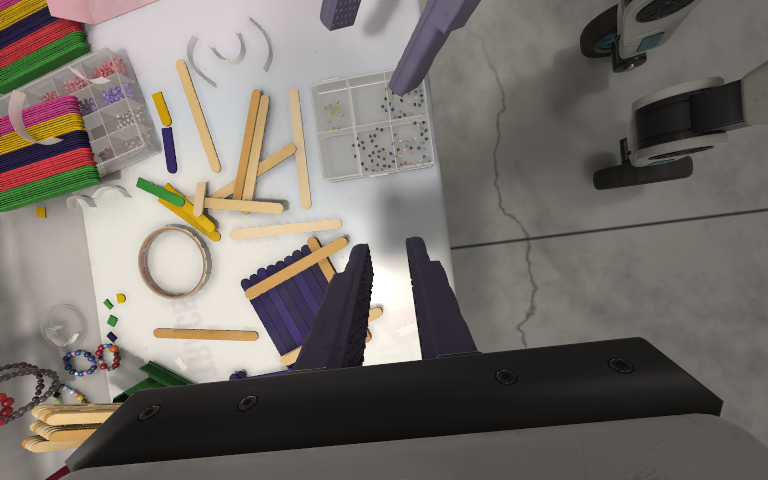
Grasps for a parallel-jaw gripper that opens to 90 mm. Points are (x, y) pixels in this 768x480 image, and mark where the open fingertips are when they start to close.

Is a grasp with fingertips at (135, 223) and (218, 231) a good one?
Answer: No

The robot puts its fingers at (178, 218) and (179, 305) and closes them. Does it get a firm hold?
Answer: Yes

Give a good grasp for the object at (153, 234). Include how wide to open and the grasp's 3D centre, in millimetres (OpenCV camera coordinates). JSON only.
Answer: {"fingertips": [[167, 218], [186, 305]], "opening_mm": 90, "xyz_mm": [-209, 22, 308]}

